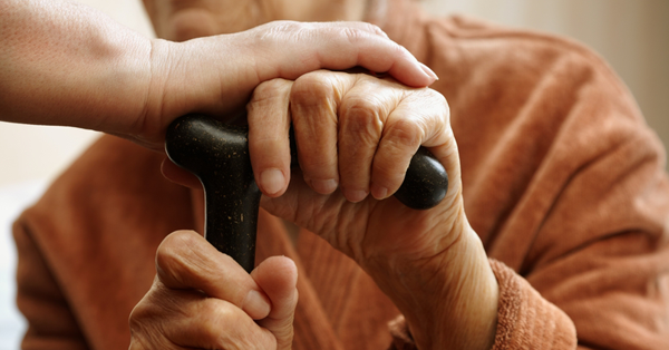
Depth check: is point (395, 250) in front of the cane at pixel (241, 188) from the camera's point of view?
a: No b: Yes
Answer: a
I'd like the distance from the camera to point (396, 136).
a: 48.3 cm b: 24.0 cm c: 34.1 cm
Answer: c
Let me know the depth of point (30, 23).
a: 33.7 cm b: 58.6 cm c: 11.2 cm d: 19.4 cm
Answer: a
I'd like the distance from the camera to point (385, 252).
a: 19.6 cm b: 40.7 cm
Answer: b
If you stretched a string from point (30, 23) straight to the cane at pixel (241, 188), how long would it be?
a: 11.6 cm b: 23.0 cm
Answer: a
